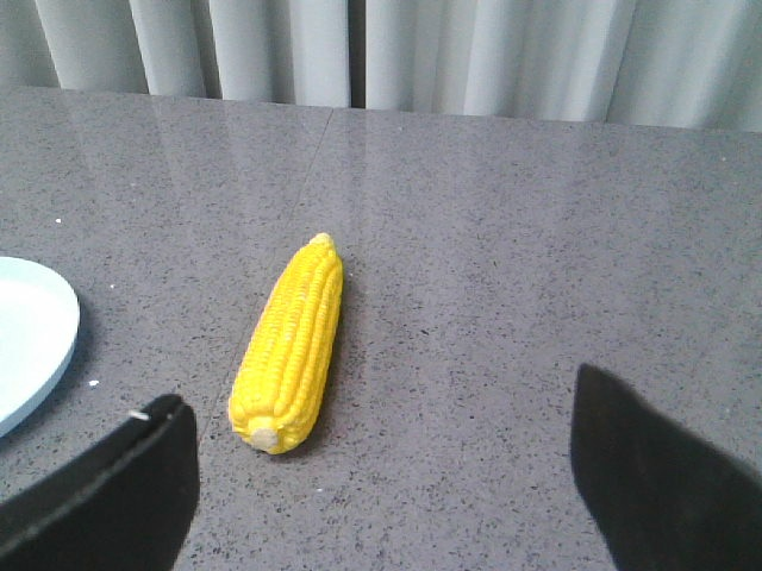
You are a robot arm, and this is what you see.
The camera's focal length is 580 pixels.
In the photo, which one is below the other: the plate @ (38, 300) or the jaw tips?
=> the jaw tips
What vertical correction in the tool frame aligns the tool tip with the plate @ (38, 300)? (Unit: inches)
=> down 3.6 in
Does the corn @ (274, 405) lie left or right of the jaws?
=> left
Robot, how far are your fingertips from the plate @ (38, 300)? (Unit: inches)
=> 14.9 in
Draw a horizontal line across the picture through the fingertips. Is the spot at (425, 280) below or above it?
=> above
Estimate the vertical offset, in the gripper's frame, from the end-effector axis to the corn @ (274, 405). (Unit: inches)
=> down 3.9 in
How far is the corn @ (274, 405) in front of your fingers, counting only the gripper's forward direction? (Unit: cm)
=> 16.2 cm
